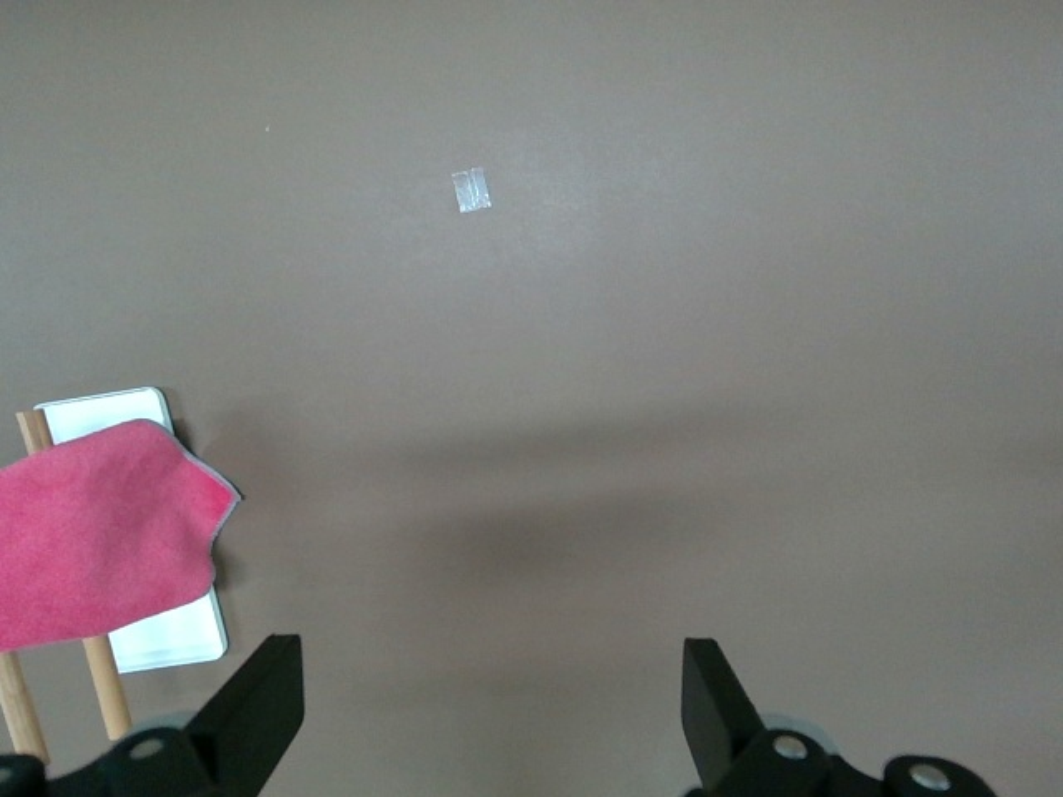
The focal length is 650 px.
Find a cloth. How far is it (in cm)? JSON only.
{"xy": [112, 515], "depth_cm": 45.6}
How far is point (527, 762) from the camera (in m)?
0.577
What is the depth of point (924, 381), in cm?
51.0
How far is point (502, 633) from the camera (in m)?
0.555
